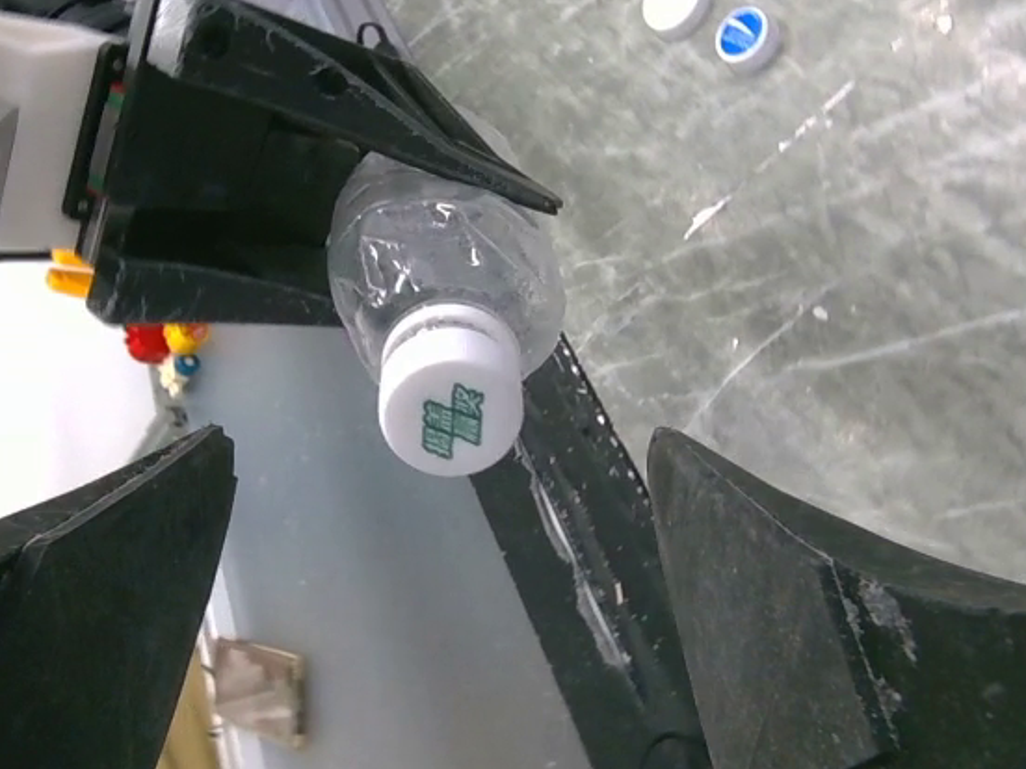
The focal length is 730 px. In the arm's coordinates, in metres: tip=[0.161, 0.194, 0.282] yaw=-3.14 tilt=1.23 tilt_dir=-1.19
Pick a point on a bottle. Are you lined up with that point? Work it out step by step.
Bottle: pixel (447, 288)
Spot straight below the gripper: (440, 439)
Error right in the image ≈ -0.011 m
Error up in the image ≈ 0.036 m
Image right, in the arm's axes = (cos(yaw), sin(yaw)) = (cos(-3.14), sin(-3.14)) = (-1.000, -0.002)
Image up, in the arm's axes = (-sin(yaw), cos(yaw)) = (0.002, -1.000)
Move = error right × image right + error up × image up = -0.011 × (-1.000, -0.002) + 0.036 × (0.002, -1.000) = (0.011, -0.036) m
Target = tip + move = (0.161, 0.194) + (0.011, -0.036) = (0.172, 0.158) m
Distance to move = √(0.011² + (-0.036)²) = 0.038 m
Lined up (within 0.02 m)? 0.038 ≥ 0.02, so no
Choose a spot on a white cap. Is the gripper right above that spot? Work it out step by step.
White cap: pixel (450, 379)
Spot straight below the gripper: (440, 439)
Error right in the image ≈ 0.007 m
Error up in the image ≈ 0.011 m
Image right, in the arm's axes = (cos(yaw), sin(yaw)) = (cos(-3.14), sin(-3.14)) = (-1.000, -0.002)
Image up, in the arm's axes = (-sin(yaw), cos(yaw)) = (0.002, -1.000)
Move = error right × image right + error up × image up = 0.007 × (-1.000, -0.002) + 0.011 × (0.002, -1.000) = (-0.007, -0.011) m
Target = tip + move = (0.161, 0.194) + (-0.007, -0.011) = (0.154, 0.183) m
Distance to move = √((-0.007)² + (-0.011)²) = 0.013 m
Lined up (within 0.02 m)? 0.013 < 0.02, so yes
